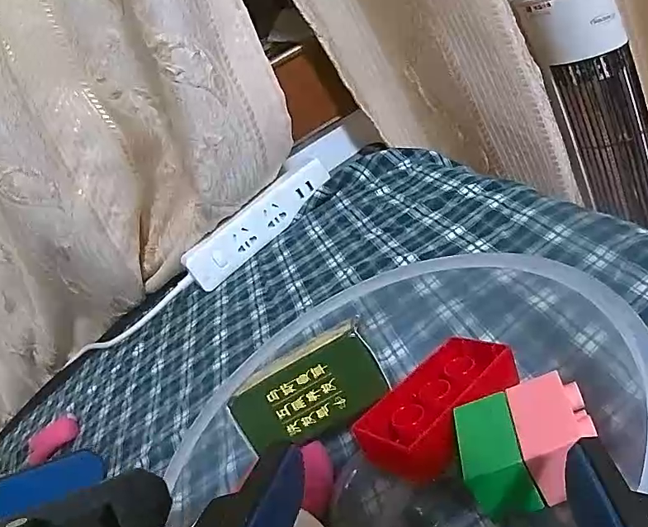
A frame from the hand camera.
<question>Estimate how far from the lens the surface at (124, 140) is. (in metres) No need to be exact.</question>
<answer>0.55 metres.</answer>
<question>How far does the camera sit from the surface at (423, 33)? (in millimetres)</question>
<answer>527 millimetres.</answer>
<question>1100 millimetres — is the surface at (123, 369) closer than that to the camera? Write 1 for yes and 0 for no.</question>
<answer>1</answer>
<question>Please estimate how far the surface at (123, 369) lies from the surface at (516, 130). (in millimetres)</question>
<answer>499 millimetres.</answer>
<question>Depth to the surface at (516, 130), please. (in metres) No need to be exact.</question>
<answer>0.53 metres.</answer>
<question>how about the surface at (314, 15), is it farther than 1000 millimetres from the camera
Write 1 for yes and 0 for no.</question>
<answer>0</answer>
